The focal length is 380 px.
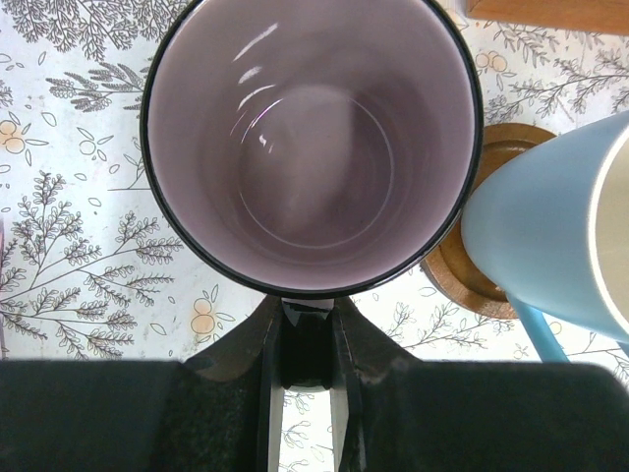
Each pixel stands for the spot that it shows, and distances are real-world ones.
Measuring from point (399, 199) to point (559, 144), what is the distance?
0.062 metres

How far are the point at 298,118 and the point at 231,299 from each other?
4.34 inches

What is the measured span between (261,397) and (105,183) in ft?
0.600

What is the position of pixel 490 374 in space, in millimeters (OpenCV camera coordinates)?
(15, 12, 33)

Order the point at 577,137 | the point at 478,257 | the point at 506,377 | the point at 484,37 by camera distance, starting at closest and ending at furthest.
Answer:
the point at 506,377, the point at 577,137, the point at 478,257, the point at 484,37

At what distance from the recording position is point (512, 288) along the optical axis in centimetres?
16.7

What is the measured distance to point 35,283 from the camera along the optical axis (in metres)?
0.201

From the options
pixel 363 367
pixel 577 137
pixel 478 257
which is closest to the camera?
pixel 363 367

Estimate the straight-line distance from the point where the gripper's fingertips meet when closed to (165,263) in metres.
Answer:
0.097

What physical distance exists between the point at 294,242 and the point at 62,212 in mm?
137

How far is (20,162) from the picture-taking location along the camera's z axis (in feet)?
0.651

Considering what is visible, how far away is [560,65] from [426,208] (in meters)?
0.183

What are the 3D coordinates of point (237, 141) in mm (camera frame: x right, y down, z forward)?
(-29, -36, 138)

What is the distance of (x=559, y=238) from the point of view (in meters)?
0.120

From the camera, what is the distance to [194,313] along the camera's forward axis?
20.9 cm

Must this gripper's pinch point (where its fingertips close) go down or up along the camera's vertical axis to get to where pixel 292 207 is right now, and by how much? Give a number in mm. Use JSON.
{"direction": "up", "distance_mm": 32}

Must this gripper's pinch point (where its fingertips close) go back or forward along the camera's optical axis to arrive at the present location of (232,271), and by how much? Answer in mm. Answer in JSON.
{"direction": "back", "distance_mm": 51}

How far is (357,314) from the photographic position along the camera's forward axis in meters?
0.107

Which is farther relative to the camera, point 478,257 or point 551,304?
point 478,257

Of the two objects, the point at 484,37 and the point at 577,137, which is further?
the point at 484,37

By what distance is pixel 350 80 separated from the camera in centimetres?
13.3

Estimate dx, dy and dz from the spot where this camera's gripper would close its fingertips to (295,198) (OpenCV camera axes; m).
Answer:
(-0.005, -0.035, 0.001)

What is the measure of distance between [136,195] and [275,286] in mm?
141

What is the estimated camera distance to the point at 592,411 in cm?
3.1

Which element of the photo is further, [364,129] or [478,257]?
[478,257]

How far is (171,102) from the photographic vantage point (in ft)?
0.335

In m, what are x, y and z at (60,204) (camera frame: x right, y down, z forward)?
(-0.136, -0.020, 0.201)
